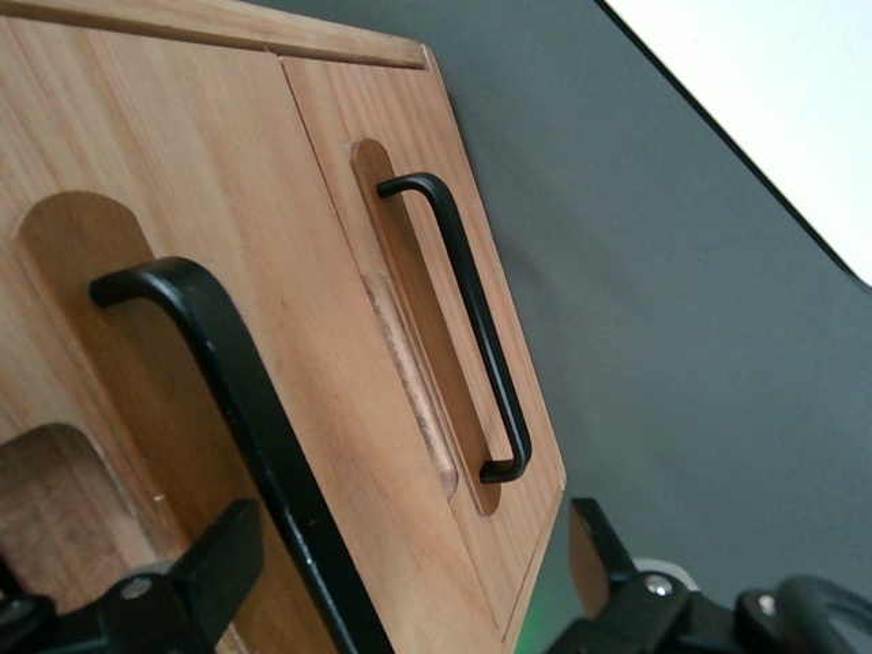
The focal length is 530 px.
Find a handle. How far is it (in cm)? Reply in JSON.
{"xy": [173, 282], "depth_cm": 11.6}
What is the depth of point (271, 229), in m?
0.186
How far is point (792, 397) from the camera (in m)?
0.332
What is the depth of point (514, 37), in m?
0.320
